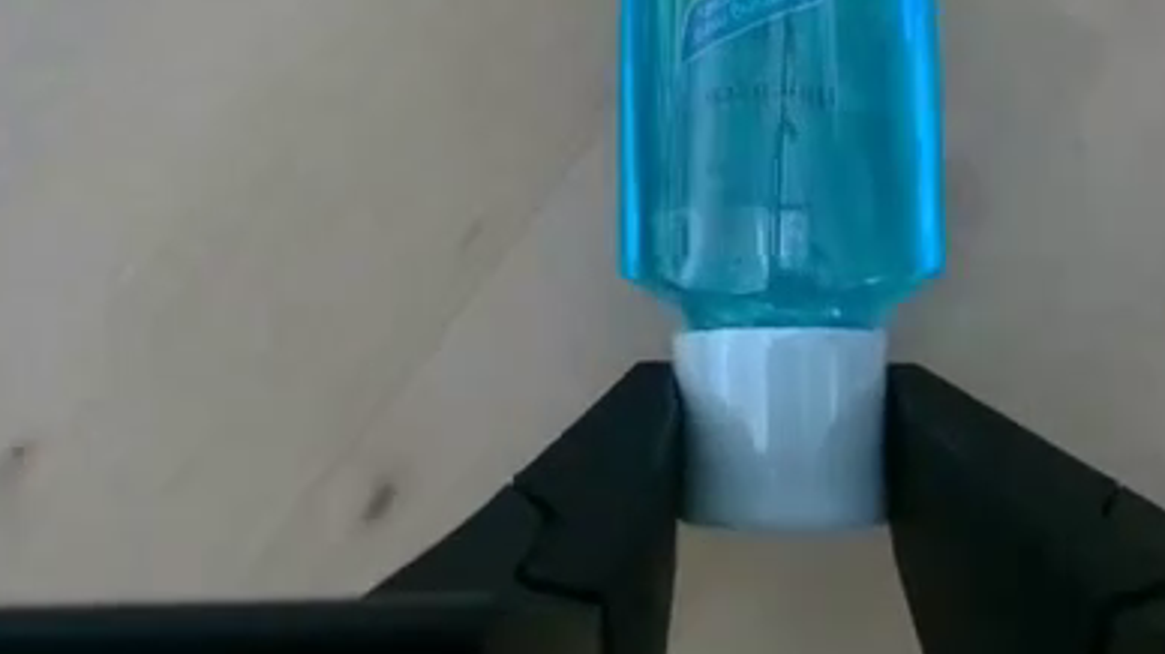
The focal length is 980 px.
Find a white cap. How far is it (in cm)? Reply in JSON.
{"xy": [785, 385], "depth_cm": 9.5}
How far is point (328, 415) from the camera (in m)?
0.126
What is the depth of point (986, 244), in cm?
12.3
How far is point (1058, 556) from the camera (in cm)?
6.5
